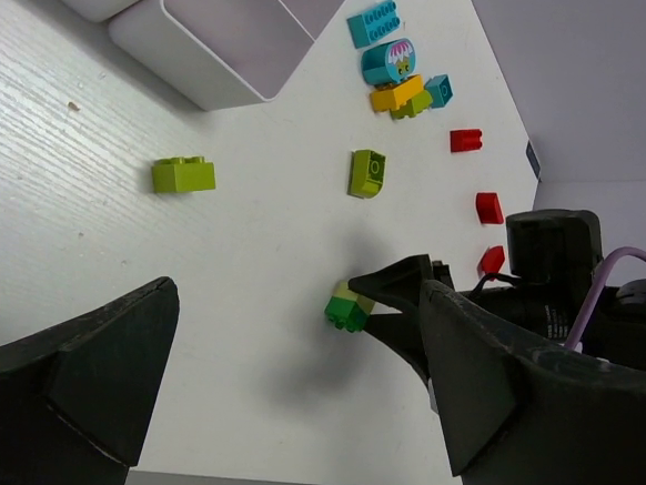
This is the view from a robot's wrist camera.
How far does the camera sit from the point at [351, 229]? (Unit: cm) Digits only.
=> 48.2
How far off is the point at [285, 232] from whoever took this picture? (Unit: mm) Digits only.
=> 408
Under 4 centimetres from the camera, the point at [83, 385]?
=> no
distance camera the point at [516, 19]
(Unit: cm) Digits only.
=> 66.7
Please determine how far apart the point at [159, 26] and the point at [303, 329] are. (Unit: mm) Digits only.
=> 295
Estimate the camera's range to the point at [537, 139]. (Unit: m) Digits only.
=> 0.908
